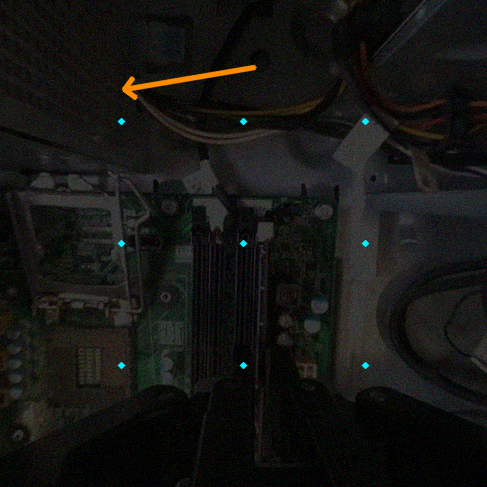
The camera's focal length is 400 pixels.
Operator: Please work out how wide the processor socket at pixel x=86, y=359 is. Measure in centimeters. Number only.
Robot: 4.0
